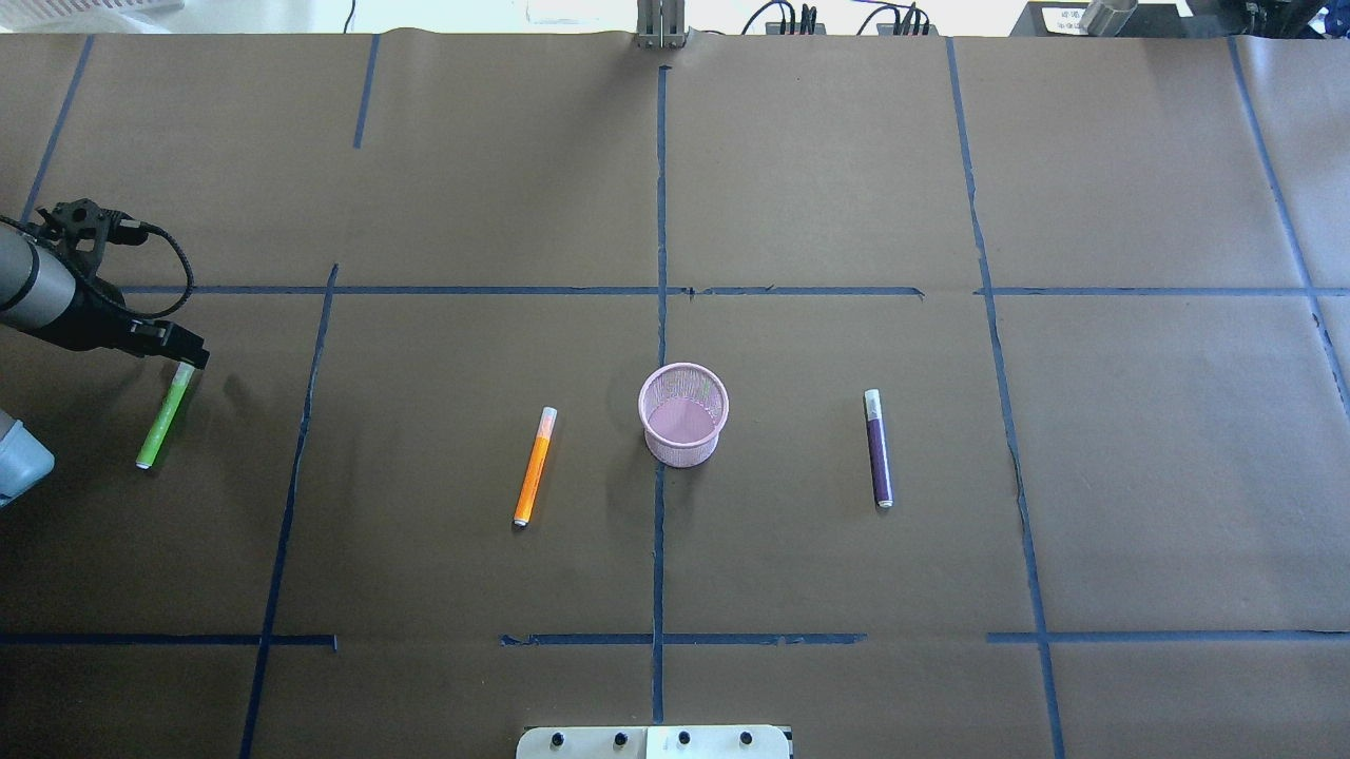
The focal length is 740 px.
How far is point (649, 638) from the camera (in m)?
0.757
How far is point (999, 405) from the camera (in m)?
0.850
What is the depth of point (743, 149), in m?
0.977
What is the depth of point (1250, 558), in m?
0.793
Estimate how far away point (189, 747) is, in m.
0.713
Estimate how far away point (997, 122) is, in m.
0.987
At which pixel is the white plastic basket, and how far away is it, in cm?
(42, 10), 112.9 cm
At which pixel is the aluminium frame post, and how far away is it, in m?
(661, 23), 0.989 m
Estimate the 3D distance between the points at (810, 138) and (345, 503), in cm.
72.6
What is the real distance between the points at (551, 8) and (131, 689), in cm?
106.6
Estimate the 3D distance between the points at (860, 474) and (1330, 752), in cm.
52.4
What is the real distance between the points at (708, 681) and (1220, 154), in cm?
94.7
